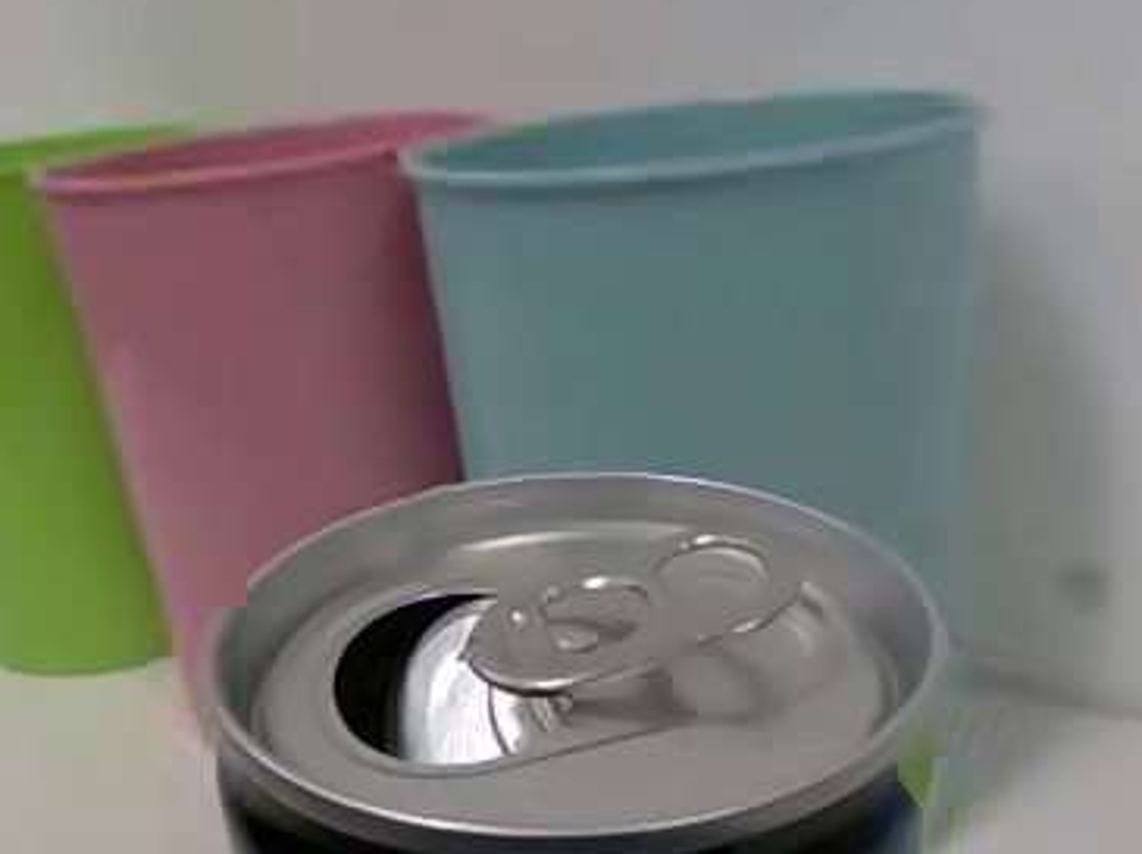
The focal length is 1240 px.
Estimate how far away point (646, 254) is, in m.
0.28
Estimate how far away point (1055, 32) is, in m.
0.37
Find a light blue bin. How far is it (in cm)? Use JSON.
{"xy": [815, 301], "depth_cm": 29.1}
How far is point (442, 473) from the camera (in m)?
0.42
